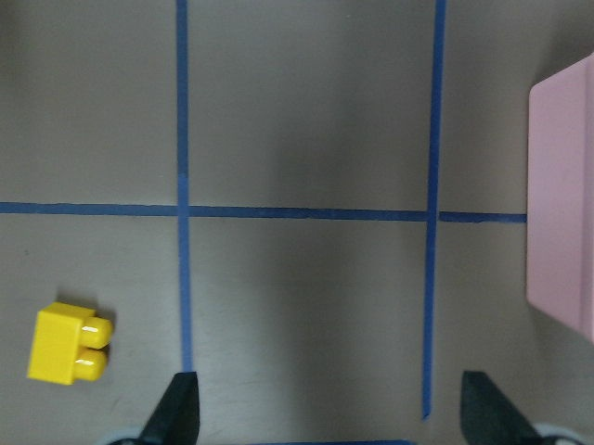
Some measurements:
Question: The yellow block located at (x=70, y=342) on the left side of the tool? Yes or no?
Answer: yes

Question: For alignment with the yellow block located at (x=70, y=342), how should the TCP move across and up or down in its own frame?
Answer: Move 217 millimetres left and 72 millimetres down.

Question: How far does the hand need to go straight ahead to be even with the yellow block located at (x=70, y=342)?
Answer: The yellow block located at (x=70, y=342): 212 millimetres.

